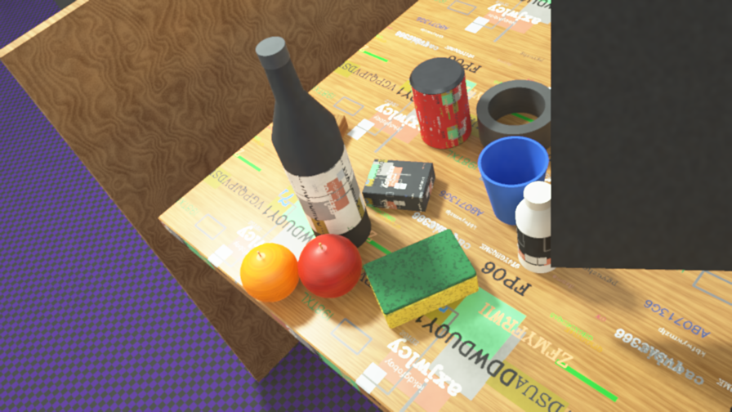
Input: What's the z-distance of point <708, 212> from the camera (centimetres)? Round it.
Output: About 56 centimetres
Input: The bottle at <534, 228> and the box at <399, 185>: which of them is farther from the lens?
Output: The box
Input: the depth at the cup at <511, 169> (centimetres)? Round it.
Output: About 81 centimetres
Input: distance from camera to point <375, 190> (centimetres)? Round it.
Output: About 85 centimetres
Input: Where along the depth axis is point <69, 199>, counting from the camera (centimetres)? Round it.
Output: About 232 centimetres
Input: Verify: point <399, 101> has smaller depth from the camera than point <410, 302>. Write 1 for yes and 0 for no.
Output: 0
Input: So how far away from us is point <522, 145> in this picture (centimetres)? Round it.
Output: About 78 centimetres
